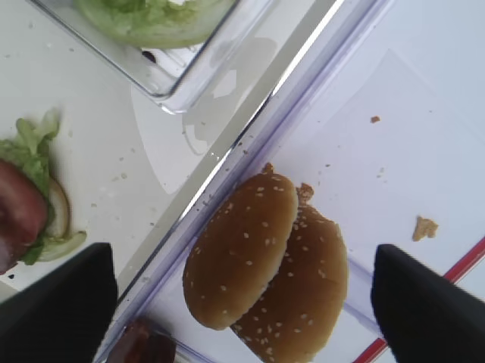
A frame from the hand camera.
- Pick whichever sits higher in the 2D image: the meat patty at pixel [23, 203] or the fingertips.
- In the 2D image, the meat patty at pixel [23, 203] appears higher than the fingertips.
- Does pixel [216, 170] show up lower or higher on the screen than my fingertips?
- Pixel [216, 170] is higher in the picture.
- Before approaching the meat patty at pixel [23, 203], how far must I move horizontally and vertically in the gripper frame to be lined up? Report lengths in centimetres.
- The sideways and vertical offset from the gripper's axis to the meat patty at pixel [23, 203] is 12.9cm left and 2.5cm down.
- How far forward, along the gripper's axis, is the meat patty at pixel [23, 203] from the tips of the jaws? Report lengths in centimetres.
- 9.8cm forward.
